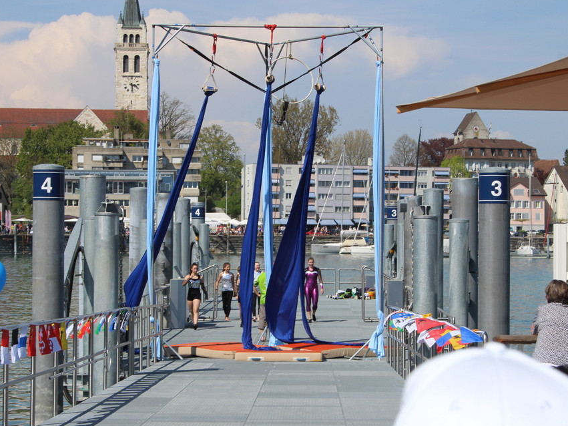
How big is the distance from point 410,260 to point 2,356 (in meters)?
13.1

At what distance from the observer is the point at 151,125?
14.8m

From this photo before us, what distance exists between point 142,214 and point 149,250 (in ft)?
20.0

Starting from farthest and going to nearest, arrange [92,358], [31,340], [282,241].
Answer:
[282,241]
[92,358]
[31,340]

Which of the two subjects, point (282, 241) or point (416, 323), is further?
point (282, 241)

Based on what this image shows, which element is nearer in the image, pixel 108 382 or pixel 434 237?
pixel 108 382

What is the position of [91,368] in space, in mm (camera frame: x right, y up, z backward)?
(-2791, -2254, -11465)

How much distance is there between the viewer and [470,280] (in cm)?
1688

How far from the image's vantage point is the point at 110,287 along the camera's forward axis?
41.6ft

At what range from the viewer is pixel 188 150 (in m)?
15.8

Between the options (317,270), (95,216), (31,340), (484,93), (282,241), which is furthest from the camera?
(317,270)

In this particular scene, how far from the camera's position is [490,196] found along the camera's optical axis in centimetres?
1142

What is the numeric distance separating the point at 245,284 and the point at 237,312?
1030cm

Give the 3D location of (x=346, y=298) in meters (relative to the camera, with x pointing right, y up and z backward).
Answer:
(2.41, -3.33, -30.48)

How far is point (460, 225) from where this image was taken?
48.1 ft

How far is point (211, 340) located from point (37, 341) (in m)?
9.19

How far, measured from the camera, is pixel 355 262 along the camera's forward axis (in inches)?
3099

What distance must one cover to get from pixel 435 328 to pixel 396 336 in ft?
12.7

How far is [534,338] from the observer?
7350mm

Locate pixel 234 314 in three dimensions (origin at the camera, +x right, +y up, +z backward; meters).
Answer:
(-1.57, -3.22, -25.06)

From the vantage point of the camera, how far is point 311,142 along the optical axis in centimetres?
1558

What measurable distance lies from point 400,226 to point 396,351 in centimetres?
1431
